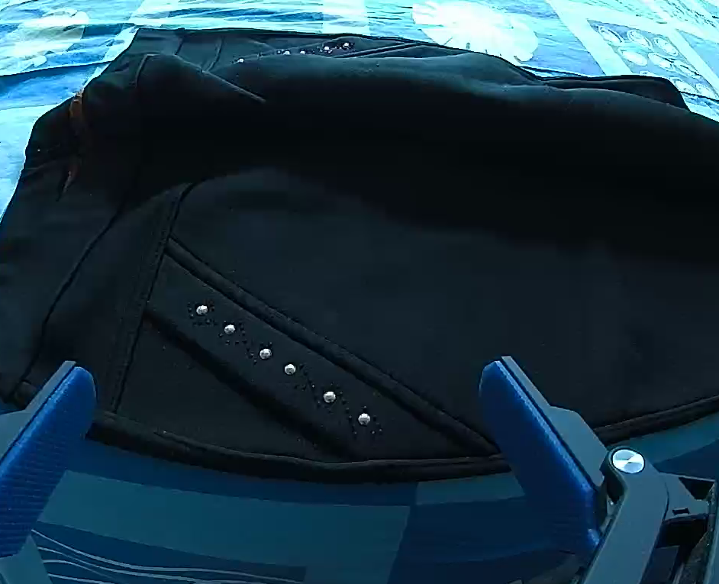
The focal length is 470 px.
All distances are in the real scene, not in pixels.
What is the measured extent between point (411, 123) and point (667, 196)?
18.3 centimetres

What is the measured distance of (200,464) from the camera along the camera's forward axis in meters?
0.16

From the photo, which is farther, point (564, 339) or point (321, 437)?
point (564, 339)

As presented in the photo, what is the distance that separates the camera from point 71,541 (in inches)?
6.84

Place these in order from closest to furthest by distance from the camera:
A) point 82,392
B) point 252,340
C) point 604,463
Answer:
point 604,463 < point 82,392 < point 252,340

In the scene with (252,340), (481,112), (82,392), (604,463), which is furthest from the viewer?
(481,112)

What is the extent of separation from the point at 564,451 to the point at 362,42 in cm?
31.7

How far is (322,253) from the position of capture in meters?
0.21

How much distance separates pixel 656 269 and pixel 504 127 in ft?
0.39

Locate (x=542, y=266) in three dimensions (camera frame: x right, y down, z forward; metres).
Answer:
(0.091, -0.010, 0.221)

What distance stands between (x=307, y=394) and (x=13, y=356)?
0.419 ft

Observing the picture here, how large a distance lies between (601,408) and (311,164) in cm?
18.3

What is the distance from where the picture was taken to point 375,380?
178mm

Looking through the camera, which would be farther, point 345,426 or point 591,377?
point 591,377

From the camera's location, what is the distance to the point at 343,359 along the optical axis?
18.1 centimetres

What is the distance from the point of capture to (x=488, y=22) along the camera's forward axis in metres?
0.38

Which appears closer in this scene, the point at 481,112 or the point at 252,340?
the point at 252,340

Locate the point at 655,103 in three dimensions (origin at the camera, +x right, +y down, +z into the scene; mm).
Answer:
(198, -112, 244)

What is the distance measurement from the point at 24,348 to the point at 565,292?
248 millimetres

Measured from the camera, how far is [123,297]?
0.18 meters

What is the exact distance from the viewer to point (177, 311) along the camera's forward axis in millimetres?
183

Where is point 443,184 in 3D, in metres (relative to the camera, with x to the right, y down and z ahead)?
(0.045, -0.055, 0.239)

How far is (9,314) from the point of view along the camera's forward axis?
0.17 meters
